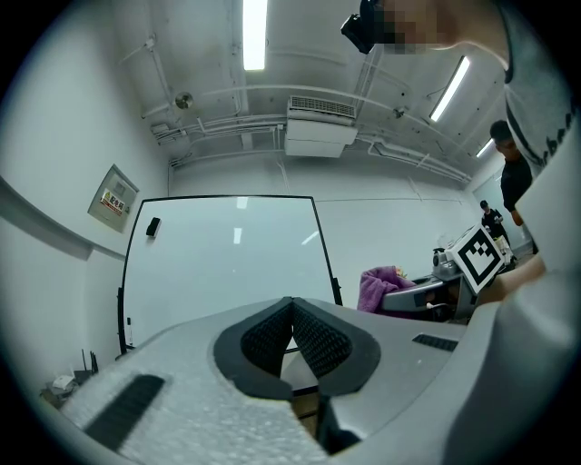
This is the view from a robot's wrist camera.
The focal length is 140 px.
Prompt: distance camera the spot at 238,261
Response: Roughly 0.673m.

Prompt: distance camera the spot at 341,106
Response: Roughly 1.301m.

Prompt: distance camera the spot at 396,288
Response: Roughly 0.172m.

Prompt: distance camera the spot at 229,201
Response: Roughly 0.807m.

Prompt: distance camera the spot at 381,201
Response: Roughly 1.872m.

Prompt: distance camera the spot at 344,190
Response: Roughly 1.876m.

